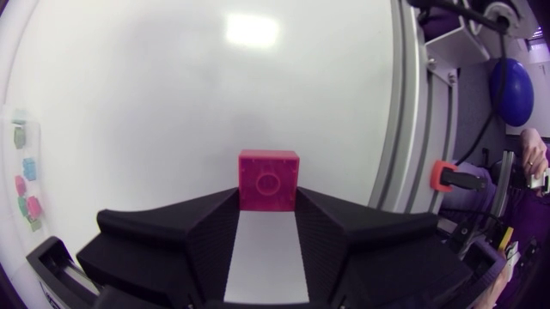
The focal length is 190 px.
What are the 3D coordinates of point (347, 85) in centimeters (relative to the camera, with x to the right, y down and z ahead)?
(7.4, -5.0, 16.3)

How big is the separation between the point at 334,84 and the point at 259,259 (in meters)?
0.181

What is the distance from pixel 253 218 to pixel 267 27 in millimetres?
174

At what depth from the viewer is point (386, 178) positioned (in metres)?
0.154

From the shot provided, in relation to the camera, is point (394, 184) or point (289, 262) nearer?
point (394, 184)

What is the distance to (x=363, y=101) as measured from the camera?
0.541 ft

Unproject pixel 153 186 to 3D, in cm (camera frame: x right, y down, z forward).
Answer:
(-10.6, 4.4, 15.7)

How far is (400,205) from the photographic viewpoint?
0.131 metres

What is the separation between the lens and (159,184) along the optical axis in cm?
15.7

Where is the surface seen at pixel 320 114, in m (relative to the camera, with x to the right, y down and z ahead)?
(0.046, -0.022, 0.163)

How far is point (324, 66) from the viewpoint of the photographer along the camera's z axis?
0.530 ft

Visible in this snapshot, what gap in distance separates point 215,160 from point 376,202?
15.3 cm

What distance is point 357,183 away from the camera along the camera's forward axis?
0.551 feet

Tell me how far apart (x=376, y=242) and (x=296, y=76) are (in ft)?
0.483

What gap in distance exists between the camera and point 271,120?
161 mm

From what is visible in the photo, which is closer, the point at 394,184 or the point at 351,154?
the point at 394,184

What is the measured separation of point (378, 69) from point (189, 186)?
21.4 centimetres

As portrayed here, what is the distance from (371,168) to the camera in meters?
0.168

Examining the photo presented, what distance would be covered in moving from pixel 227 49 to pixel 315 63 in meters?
0.079

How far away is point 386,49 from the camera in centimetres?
16.5
